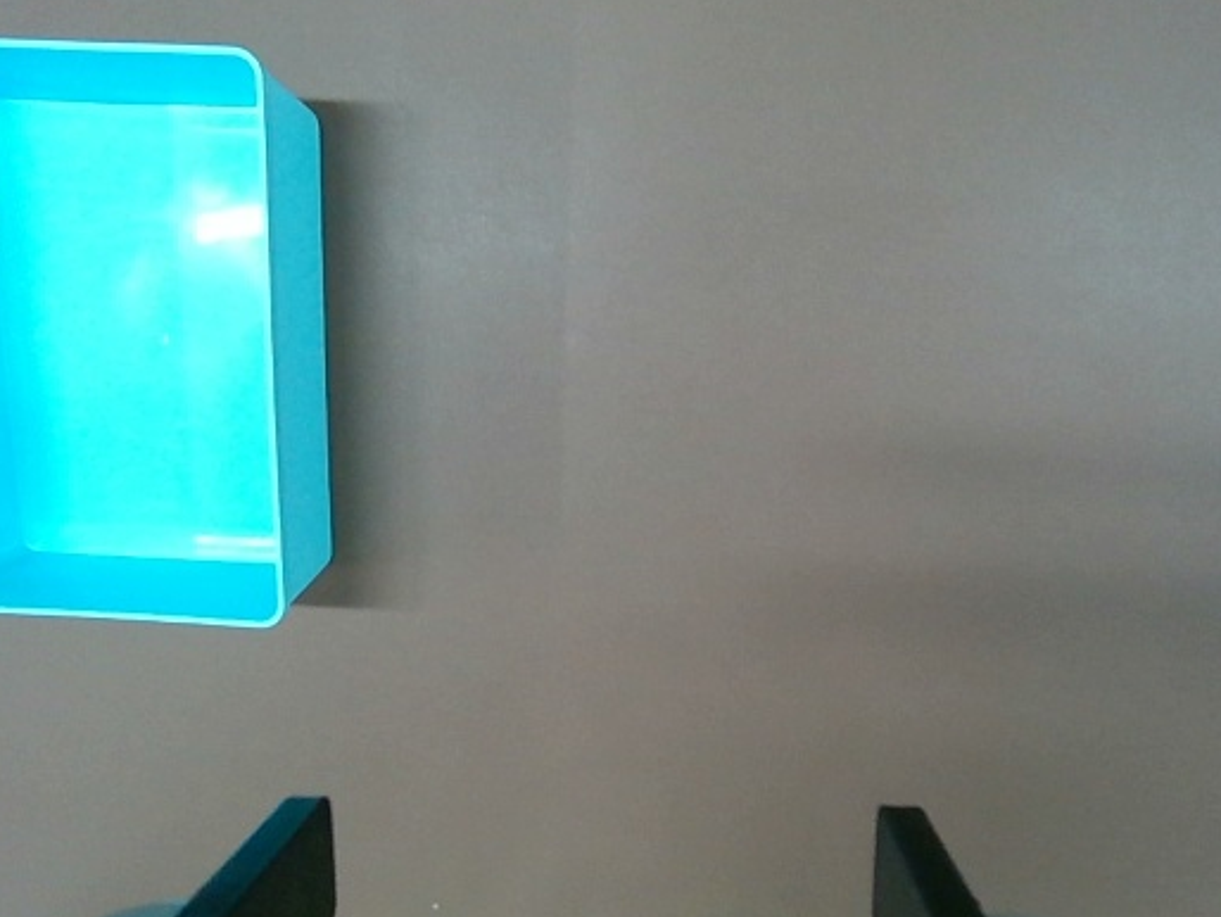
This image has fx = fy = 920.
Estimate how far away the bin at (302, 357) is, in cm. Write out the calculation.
Physical size ≈ 32.8 cm
Edges: (115, 43), (115, 616)
Size in pixels = 616 - 43 = 573 px
Distance = focal length · physical size / size in pixels = 920 · 32.8 / 573 = 52.7 cm
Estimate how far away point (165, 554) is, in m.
0.642
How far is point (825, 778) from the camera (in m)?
0.661
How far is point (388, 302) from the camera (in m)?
0.602
